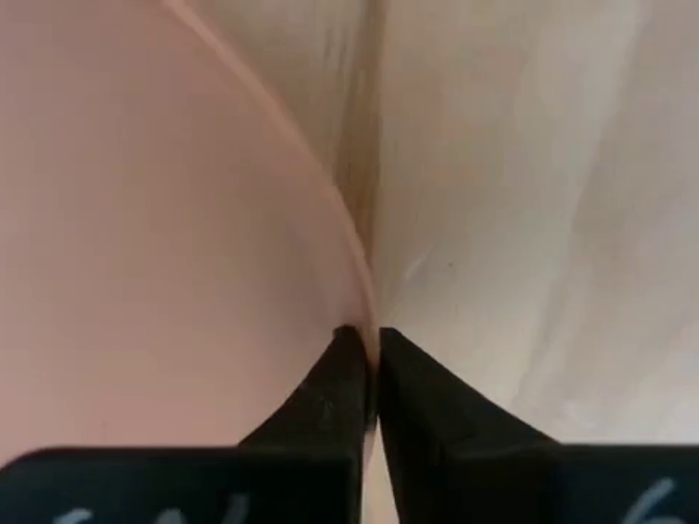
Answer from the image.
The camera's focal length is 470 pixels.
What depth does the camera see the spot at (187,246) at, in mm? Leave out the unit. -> 103
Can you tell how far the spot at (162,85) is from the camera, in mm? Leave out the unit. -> 89
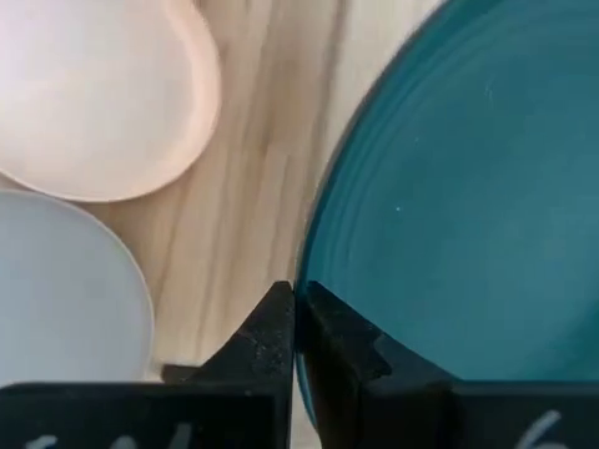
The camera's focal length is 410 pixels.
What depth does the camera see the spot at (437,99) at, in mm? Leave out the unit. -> 123
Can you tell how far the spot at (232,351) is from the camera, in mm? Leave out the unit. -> 66
